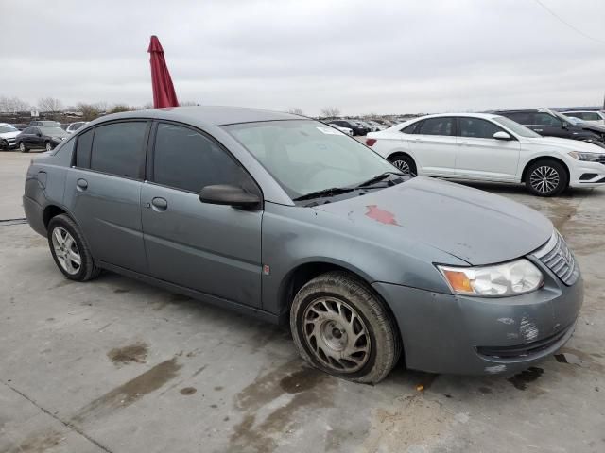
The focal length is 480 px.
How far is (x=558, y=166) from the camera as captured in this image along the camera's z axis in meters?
8.10

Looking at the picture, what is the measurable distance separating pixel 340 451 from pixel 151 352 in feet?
4.97

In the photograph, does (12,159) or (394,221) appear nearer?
(394,221)

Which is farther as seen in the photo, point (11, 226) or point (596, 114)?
point (596, 114)

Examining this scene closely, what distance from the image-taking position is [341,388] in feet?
8.80

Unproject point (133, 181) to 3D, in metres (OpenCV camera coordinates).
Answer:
(-1.27, -0.34, 3.58)

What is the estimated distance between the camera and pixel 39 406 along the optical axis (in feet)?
8.49

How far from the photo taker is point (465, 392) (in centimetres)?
263

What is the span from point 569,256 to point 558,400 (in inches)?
33.9

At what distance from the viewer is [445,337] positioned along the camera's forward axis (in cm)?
237

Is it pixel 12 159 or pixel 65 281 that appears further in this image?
pixel 12 159

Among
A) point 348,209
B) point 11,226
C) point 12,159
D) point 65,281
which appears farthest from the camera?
point 12,159

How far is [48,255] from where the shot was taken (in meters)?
5.27

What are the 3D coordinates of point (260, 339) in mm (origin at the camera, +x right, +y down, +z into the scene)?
(-290, 779, 3287)

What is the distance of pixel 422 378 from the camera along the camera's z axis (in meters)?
2.76

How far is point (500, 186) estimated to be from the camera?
9609mm

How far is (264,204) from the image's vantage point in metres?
2.88

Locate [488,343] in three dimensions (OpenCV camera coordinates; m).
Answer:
(0.91, 0.58, 2.33)

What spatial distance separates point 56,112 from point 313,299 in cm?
6628

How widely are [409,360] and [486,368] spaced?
0.38 meters

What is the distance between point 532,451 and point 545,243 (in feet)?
3.64

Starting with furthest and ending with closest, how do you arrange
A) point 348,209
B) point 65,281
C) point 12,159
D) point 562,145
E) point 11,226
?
point 12,159, point 562,145, point 11,226, point 65,281, point 348,209

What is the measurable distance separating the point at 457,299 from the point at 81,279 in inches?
135
